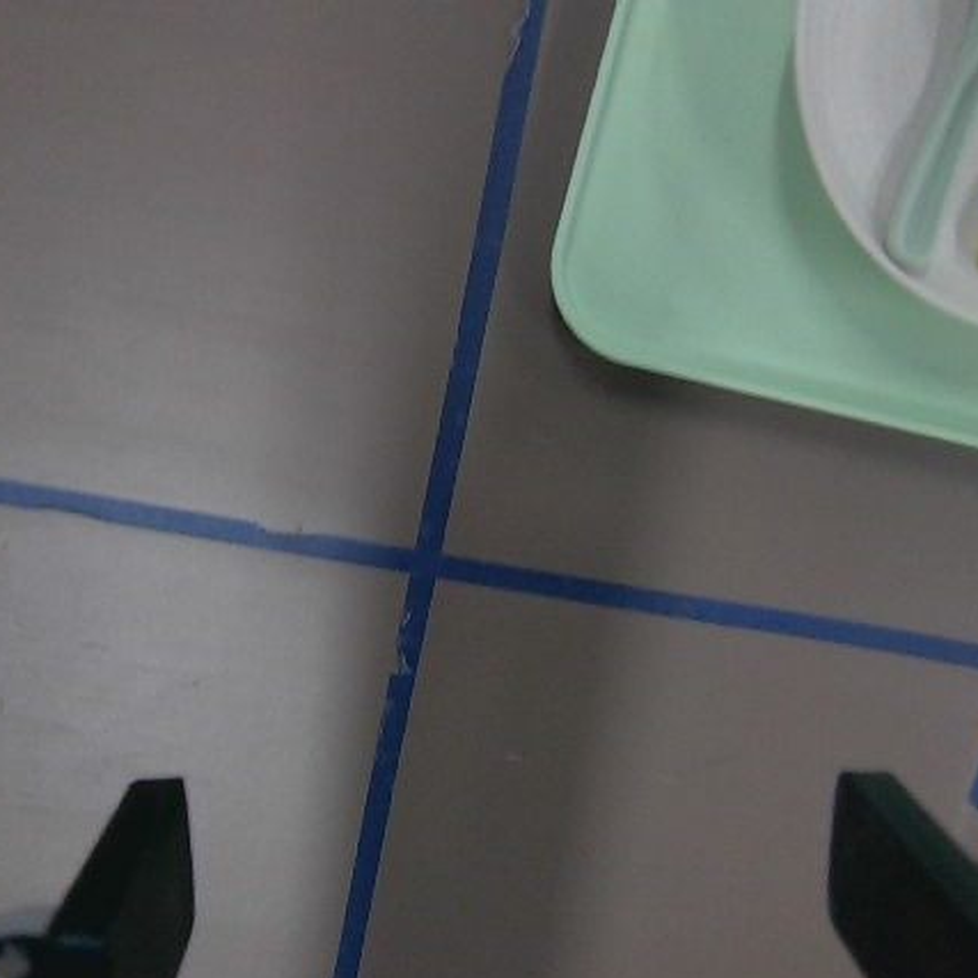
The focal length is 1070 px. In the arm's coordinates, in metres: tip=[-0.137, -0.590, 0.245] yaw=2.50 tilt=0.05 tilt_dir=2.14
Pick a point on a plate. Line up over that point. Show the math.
Plate: at (873, 58)
Spot straight below the gripper: (449, 508)
Gap right in the picture ≈ 0.138 m
Gap up in the picture ≈ 0.148 m
Picture right, in the arm's axes = (cos(yaw), sin(yaw)) = (cos(2.50), sin(2.50)) = (-0.801, 0.598)
Picture up, in the arm's axes = (-sin(yaw), cos(yaw)) = (-0.598, -0.801)
Move = gap right × picture right + gap up × picture up = 0.138 × (-0.801, 0.598) + 0.148 × (-0.598, -0.801) = (-0.199, -0.036) m
Target = tip + move = (-0.137, -0.590) + (-0.199, -0.036) = (-0.336, -0.626) m
Length of the move = √((-0.199)² + (-0.036)²) = 0.202 m
Lined up before the move (within 0.02 m)? 0.202 ≥ 0.02, so no
